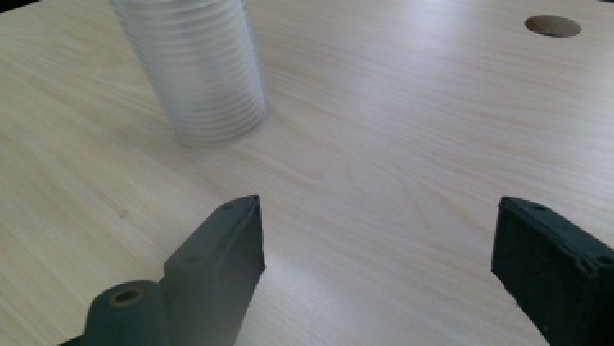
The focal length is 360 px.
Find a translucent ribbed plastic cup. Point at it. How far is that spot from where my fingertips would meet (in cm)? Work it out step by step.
Where the fingertips would meet: at (374, 217), depth: about 11.2 cm
Translucent ribbed plastic cup: at (189, 35), depth: about 18.8 cm
Forward = object depth - fingertip depth = 18.8 - 11.2 = 7.6 cm
Right of the fingertips: about -9.2 cm
Down from the fingertips: about -9.2 cm
Straight-line distance = sqrt(forward^2 + right^2 + down^2) = sqrt(7.6^2 + (-9.2)^2 + (-9.2)^2) = 15.1 cm
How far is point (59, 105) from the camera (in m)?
0.280
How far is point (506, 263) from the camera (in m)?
0.095
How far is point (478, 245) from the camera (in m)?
0.178
